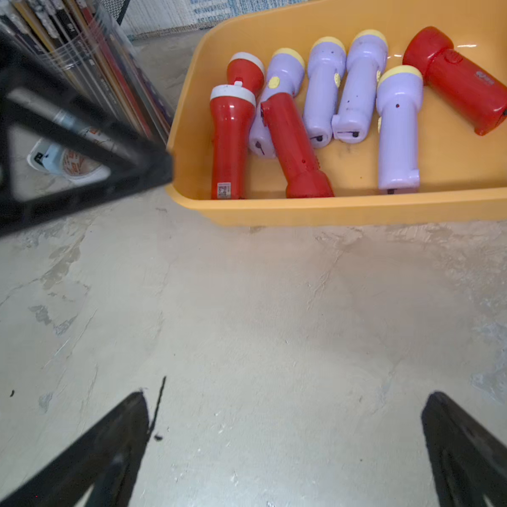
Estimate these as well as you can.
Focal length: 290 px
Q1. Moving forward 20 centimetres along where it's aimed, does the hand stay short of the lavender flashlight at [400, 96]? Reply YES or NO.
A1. YES.

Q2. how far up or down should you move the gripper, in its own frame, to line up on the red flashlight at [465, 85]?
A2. Up: 9.9 centimetres.

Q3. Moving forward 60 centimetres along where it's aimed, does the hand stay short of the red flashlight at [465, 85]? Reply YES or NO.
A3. NO.

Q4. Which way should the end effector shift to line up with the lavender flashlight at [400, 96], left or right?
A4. Right.

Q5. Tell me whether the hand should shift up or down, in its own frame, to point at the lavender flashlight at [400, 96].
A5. Up.

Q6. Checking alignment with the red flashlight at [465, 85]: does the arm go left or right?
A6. Right.

